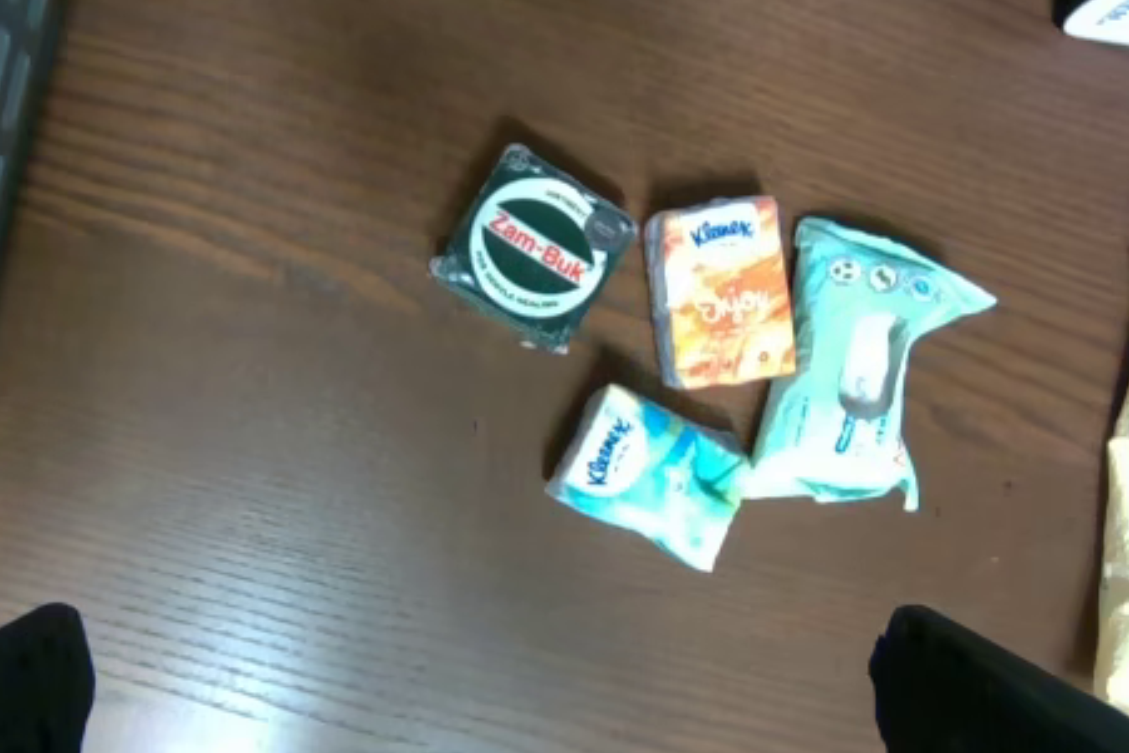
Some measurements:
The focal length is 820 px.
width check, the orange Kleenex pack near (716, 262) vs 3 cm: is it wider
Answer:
yes
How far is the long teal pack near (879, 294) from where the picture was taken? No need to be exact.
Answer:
33 cm
